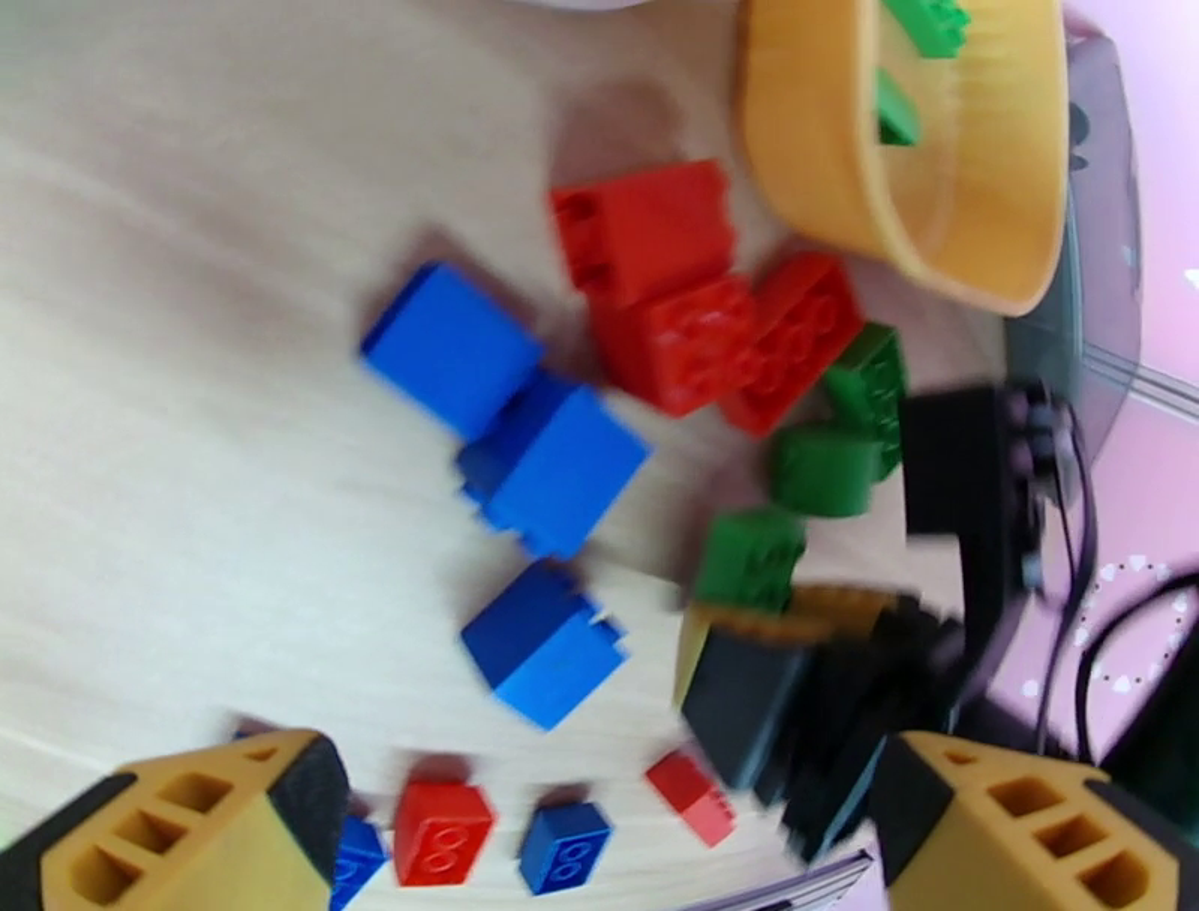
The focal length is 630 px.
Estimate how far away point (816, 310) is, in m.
0.21
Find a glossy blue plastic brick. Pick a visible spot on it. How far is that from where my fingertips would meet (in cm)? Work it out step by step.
Where the fingertips would meet: at (619, 777), depth ≈ 9.0 cm
Glossy blue plastic brick: at (442, 343), depth ≈ 15.0 cm
Ahead = object depth - fingertip depth = 15.0 - 9.0 = 6.0 cm
Right of the fingertips ≈ -4.2 cm
Down from the fingertips ≈ -7.9 cm
Total distance = √(ahead² + right² + down²) = √(6.0² + (-4.2)² + (-7.9)²) = 10.8 cm
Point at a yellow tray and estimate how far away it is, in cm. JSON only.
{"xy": [964, 207], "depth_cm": 23.9}
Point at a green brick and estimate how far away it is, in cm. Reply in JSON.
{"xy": [756, 546], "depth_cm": 21.0}
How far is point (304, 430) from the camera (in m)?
0.15
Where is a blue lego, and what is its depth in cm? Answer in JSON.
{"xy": [543, 649], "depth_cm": 18.0}
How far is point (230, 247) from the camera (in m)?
0.13
